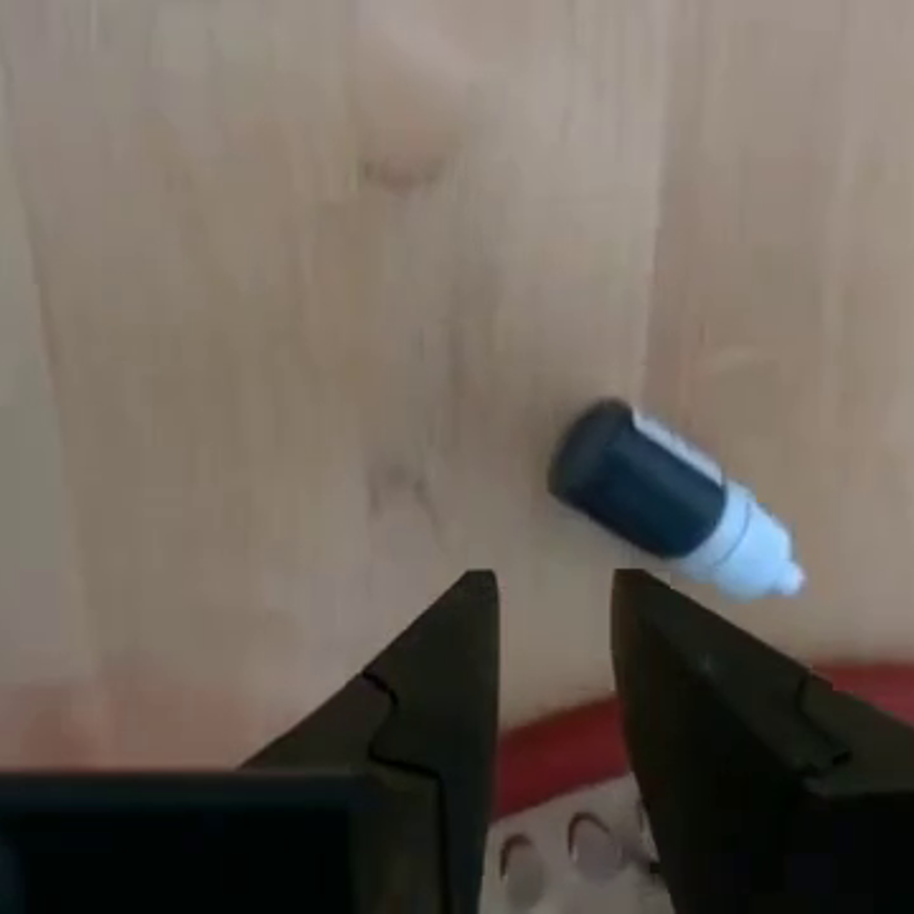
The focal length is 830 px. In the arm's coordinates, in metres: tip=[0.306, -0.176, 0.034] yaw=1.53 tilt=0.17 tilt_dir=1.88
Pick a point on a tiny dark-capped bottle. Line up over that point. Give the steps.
Tiny dark-capped bottle: pixel (674, 498)
Where the gripper would land: (501, 508)
Offset right in the image ~ 0.024 m
Offset up in the image ~ 0.006 m
Image right, in the arm's axes = (cos(yaw), sin(yaw)) = (cos(1.53), sin(1.53)) = (0.041, 0.999)
Image up, in the arm's axes = (-sin(yaw), cos(yaw)) = (-0.999, 0.041)
Move = offset right * image right + offset up * image up = 0.024 * (0.041, 0.999) + 0.006 * (-0.999, 0.041) = (-0.005, 0.024) m
New position = tip + move = (0.306, -0.176) + (-0.005, 0.024) = (0.301, -0.152) m
Distance to move = sqrt((-0.005)**2 + 0.024**2) = 0.025 m
Already lined up (within 0.02 m)? 0.025 >= 0.02, so no
